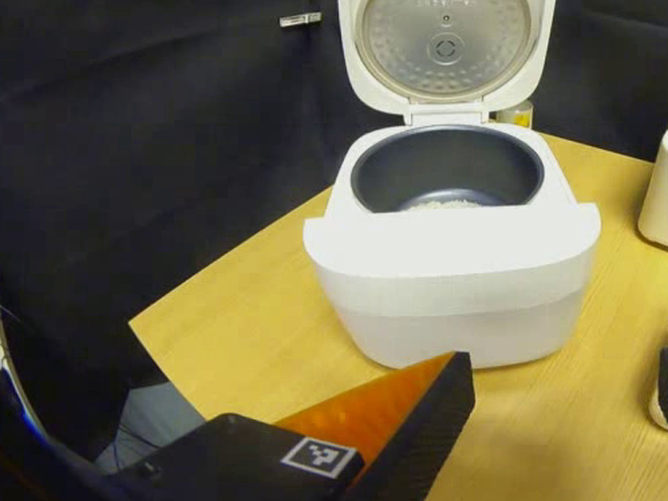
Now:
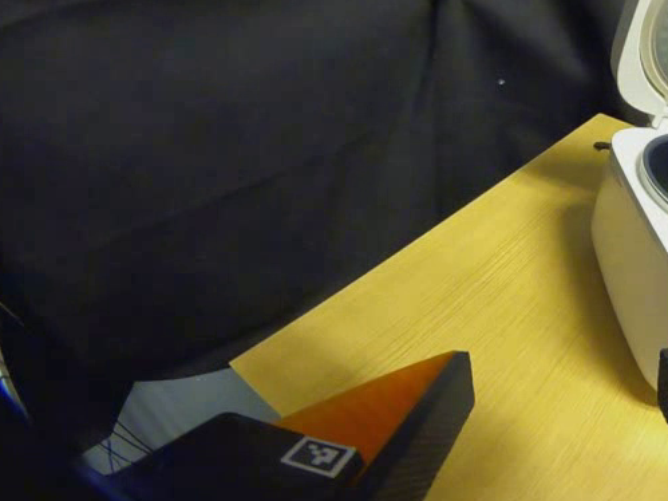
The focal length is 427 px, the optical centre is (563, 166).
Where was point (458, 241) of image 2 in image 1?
[280, 236]
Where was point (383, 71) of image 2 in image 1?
[270, 100]
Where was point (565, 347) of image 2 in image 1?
[324, 314]
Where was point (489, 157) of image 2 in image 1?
hidden
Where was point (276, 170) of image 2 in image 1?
[197, 194]
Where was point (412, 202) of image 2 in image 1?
hidden
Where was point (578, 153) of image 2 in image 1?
hidden
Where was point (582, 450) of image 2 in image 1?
[308, 391]
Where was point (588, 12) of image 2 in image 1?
hidden
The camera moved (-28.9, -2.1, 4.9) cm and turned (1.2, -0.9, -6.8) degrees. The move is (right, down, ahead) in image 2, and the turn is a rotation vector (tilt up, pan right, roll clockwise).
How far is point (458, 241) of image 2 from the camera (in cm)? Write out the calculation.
Match in image 1: (280, 236)
Lens distortion: too large to triangulate
Estimated depth ≈ 46.5 cm
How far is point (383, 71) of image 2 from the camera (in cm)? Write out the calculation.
Match in image 1: (270, 100)
Lens distortion: too large to triangulate
Estimated depth ≈ 80.5 cm
